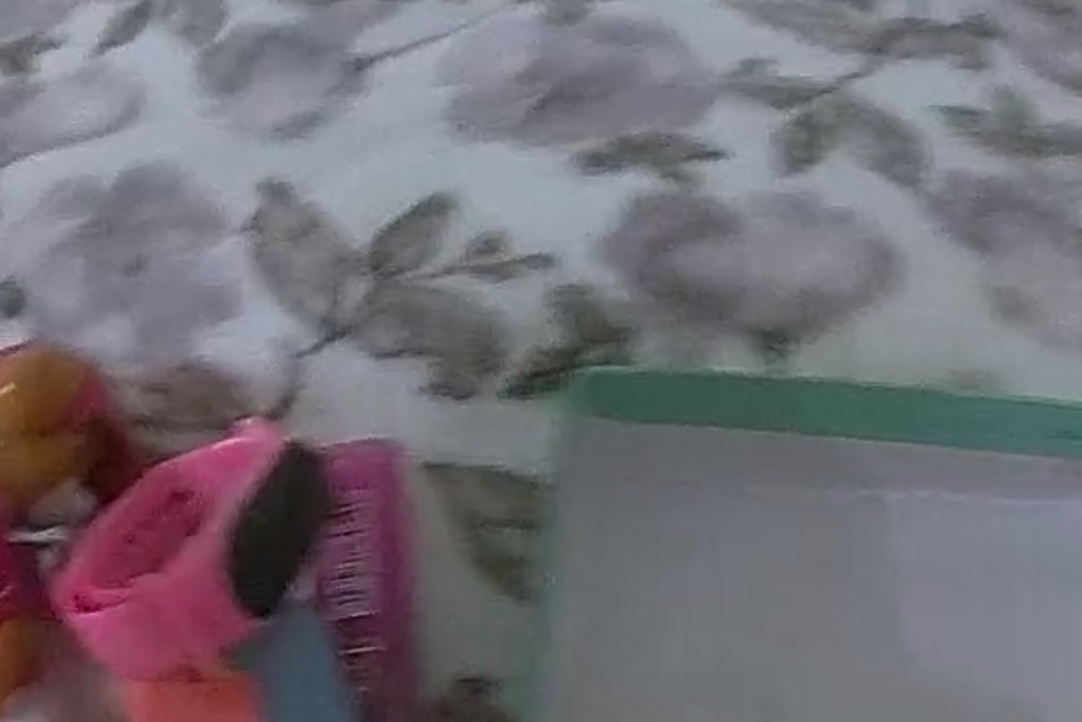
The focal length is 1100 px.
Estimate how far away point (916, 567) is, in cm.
20.1
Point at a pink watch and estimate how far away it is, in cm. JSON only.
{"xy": [197, 551], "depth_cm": 17.2}
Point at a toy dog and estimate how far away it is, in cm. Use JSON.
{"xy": [29, 454], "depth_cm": 20.8}
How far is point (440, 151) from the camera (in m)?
0.279
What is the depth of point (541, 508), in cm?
22.2
